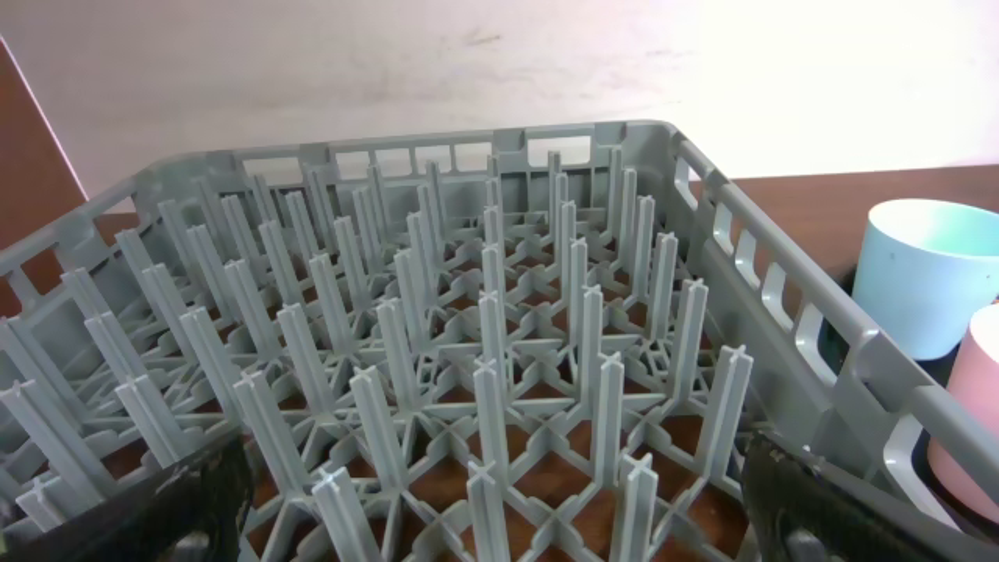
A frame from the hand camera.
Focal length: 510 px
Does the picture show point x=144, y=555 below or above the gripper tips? below
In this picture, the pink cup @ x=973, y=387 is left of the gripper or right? right
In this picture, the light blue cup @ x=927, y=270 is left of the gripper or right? right
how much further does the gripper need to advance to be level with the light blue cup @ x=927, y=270 ~18.7 centimetres
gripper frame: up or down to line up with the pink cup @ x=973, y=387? down
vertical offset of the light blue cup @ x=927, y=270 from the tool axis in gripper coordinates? down 4.6 centimetres
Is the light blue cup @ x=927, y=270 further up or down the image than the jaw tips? up
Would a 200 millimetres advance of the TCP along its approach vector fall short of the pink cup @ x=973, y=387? nope
